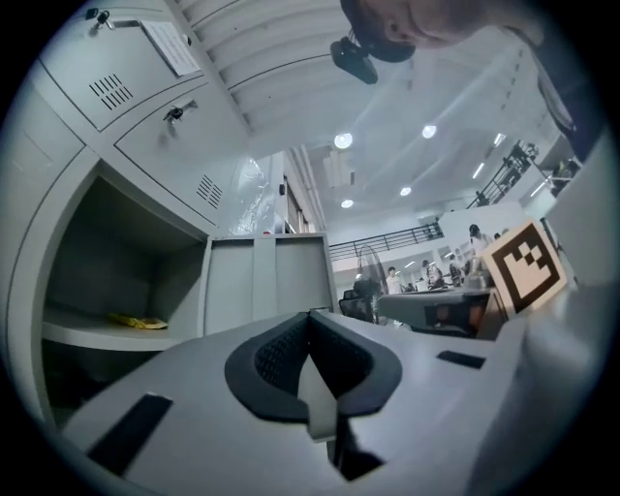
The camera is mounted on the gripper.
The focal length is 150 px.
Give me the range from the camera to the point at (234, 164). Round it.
40 cm

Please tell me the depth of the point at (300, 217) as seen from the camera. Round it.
544 cm

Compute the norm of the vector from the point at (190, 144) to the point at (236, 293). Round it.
33 cm

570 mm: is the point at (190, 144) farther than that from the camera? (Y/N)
N

